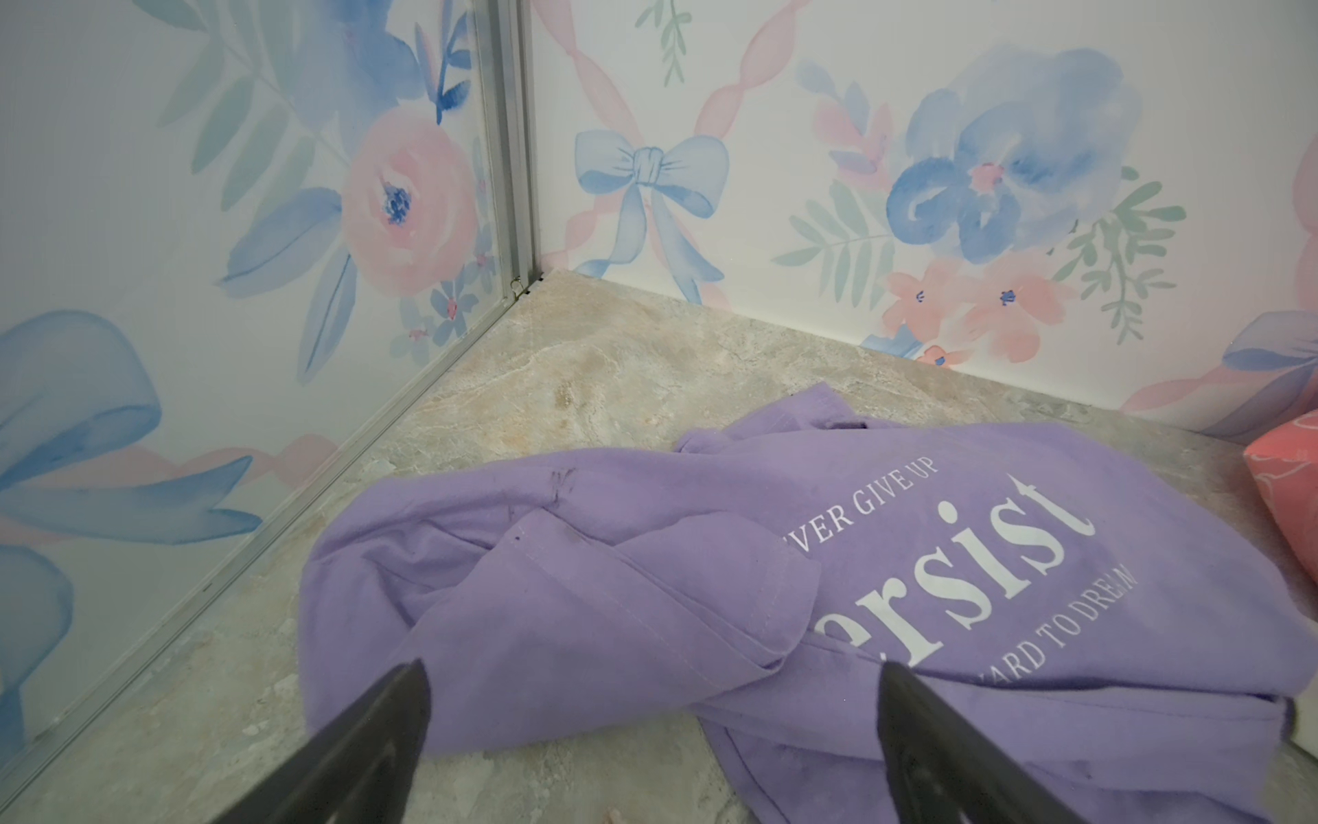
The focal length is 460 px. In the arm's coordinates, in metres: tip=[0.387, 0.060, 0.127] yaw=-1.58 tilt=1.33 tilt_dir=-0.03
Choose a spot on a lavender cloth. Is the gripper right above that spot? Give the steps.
Lavender cloth: pixel (597, 588)
Going straight down, the gripper lands: below the image
Offset right in the image ≈ -0.013 m
Offset up in the image ≈ 0.068 m
Image right, in the arm's axes = (cos(yaw), sin(yaw)) = (cos(-1.58), sin(-1.58)) = (-0.009, -1.000)
Image up, in the arm's axes = (-sin(yaw), cos(yaw)) = (1.000, -0.009)
Move = offset right * image right + offset up * image up = -0.013 * (-0.009, -1.000) + 0.068 * (1.000, -0.009) = (0.068, 0.012) m
Target = tip + move = (0.387, 0.060) + (0.068, 0.012) = (0.455, 0.072) m
Length of the move = sqrt(0.068^2 + 0.012^2) = 0.069 m
Lined up (within 0.02 m)? 0.069 >= 0.02, so no
